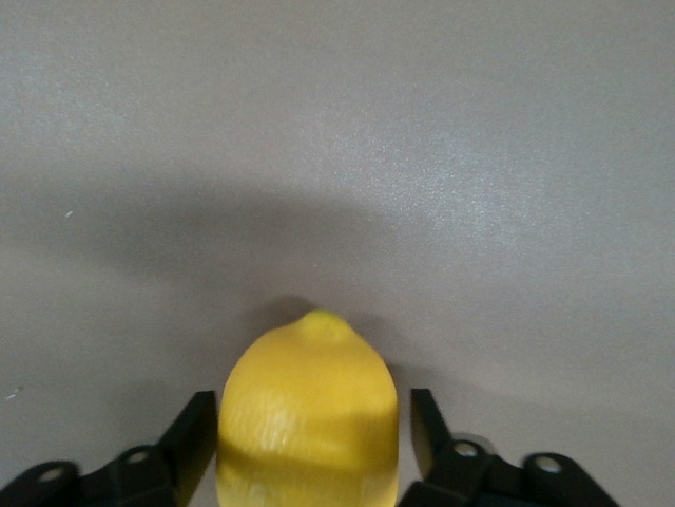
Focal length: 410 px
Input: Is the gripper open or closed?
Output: The gripper is open, with its two jaws apart.
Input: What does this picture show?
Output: A yellow lemon sits on a plain grey surface between two black gripper jaws.
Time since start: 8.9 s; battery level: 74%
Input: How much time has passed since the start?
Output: 8.9 s have passed since the start.
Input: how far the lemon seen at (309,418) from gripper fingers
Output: 4.5 cm
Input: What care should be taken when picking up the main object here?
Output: Grip gently to avoid bruising it.
